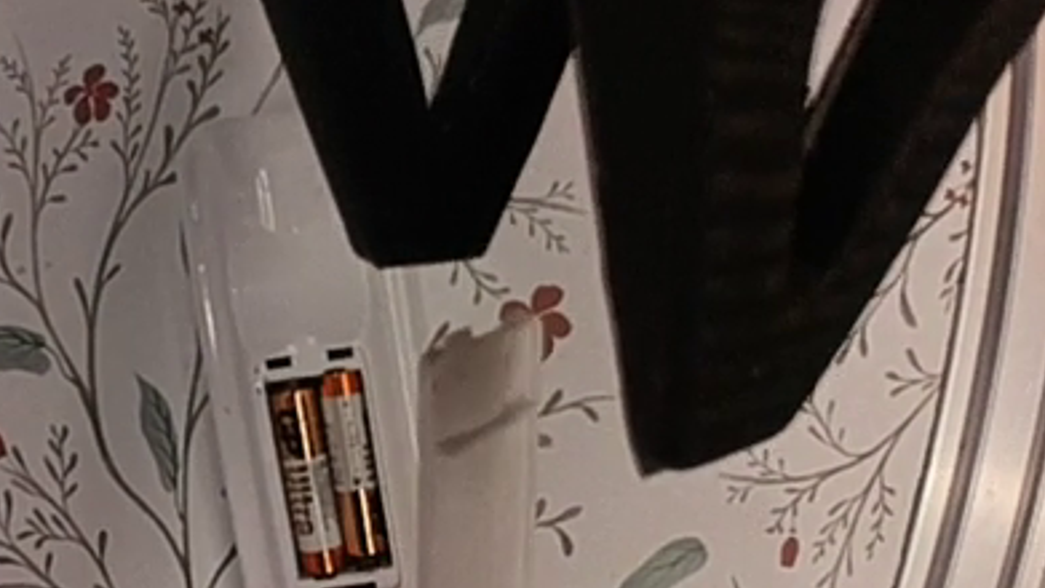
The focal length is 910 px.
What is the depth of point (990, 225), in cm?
23.0
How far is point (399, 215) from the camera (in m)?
0.096
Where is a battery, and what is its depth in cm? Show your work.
Location: (343, 383)
Endpoints: (339, 369), (370, 564)
Size in the image = √((370 − 339)² + (564 − 369)²) = 197 px
Actual size ≈ 4.5 cm
Depth = focal length × actual size / size in the image = 910 × 4.5 / 197 = 20.8 cm
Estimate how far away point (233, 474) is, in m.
0.201
